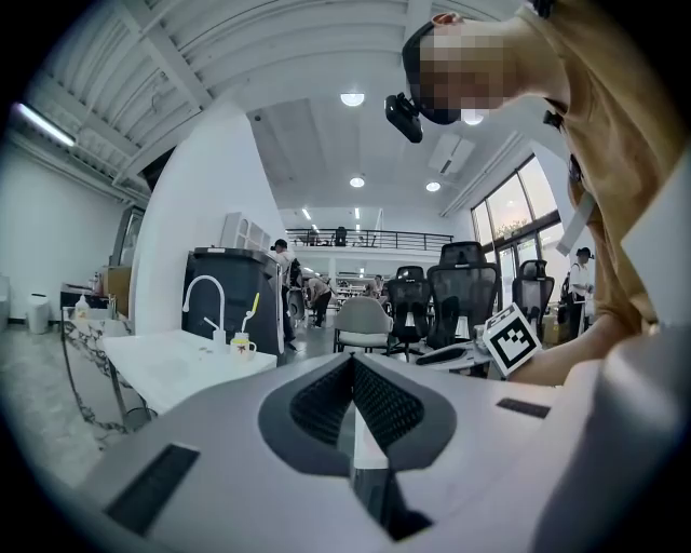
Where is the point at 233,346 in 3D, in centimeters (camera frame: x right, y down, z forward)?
(-45.5, 28.5, 54.2)

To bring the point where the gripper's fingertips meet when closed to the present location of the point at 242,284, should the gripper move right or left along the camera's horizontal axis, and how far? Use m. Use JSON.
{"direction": "left", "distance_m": 0.656}

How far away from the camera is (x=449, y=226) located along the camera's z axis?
620.6 centimetres

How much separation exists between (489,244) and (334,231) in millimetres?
5945

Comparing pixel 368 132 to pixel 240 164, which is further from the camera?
pixel 368 132

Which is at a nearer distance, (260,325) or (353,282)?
(260,325)

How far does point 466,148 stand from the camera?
134.04 inches

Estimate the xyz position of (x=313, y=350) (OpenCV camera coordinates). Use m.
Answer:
(-0.473, 1.050, 2.110)

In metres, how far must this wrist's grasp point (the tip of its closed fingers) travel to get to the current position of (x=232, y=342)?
0.684

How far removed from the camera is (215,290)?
2.785 ft

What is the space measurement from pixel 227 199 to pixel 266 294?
198.5 cm

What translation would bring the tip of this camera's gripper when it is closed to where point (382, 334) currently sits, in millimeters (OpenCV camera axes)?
(293, 462, 1236)

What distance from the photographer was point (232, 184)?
1.997 m

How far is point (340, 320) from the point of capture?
123.7 cm

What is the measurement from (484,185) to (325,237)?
20.527 feet

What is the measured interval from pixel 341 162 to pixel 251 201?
4.038m

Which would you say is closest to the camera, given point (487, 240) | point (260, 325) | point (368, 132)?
point (260, 325)

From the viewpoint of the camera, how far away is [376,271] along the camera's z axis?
670.5cm

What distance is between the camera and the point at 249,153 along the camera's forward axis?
87.14 inches

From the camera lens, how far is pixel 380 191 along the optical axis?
605.9cm

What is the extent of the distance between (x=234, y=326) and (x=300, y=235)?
636.9 cm

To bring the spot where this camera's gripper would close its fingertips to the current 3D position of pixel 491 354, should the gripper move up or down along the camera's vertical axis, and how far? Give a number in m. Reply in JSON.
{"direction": "down", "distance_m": 0.058}

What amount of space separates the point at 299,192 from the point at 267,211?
162.99 inches

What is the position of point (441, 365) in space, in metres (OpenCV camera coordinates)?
(0.147, 0.144, 0.217)

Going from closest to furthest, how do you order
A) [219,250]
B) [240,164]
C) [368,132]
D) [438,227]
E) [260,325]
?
[219,250]
[260,325]
[240,164]
[368,132]
[438,227]

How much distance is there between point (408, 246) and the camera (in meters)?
6.227

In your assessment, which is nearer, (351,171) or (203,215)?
(203,215)
